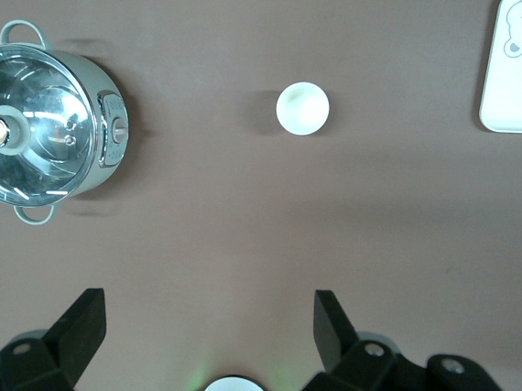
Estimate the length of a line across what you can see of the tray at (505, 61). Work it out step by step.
True size ≈ 20.0 cm
Edges: (500, 1), (500, 132)
Apparent size = 132 - 1 = 131 px
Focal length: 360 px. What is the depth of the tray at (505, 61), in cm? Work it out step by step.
Depth = focal length * true size / apparent size = 360 * 20.0 / 131 = 55.0 cm
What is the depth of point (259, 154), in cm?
62.9
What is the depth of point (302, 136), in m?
0.616
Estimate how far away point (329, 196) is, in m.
0.630
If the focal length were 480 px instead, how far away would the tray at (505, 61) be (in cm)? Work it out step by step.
Depth = focal length * true size / apparent size = 480 * 20.0 / 131 = 73.3 cm
